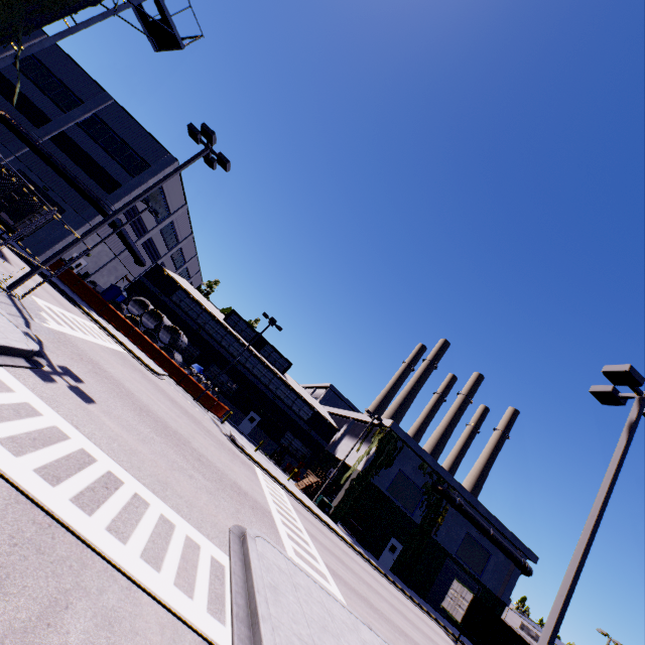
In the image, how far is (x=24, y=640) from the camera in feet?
9.47

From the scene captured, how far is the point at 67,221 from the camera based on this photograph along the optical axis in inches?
1093

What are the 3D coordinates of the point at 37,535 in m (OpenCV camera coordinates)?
(-3.48, 2.61, 3.95)

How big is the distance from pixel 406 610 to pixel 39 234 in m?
39.2

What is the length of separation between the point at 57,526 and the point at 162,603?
5.95ft

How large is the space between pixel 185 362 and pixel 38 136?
24399 mm

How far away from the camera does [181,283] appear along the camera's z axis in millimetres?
39938

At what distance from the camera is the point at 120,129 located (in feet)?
100.0

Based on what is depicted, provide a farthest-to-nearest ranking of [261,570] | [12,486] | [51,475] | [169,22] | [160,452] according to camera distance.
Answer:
[169,22]
[160,452]
[261,570]
[51,475]
[12,486]

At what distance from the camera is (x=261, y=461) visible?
26688mm

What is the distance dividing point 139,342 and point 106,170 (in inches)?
632

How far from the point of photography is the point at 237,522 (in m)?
9.98

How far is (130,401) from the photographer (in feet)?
40.9

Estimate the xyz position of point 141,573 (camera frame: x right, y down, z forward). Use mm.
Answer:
(-2675, 3719, 4770)

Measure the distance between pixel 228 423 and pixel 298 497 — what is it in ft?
41.9

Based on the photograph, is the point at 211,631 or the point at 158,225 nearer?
the point at 211,631

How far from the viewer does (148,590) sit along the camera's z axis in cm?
460

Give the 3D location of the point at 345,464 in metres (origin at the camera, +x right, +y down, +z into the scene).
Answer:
(2.70, 16.88, 38.44)

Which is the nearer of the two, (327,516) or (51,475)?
(51,475)

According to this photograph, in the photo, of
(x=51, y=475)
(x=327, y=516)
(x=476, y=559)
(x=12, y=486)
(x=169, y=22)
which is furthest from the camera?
(x=476, y=559)

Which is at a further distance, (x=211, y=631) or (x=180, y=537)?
(x=180, y=537)

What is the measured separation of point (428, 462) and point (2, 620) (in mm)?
34514

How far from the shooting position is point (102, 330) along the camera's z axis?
2277cm
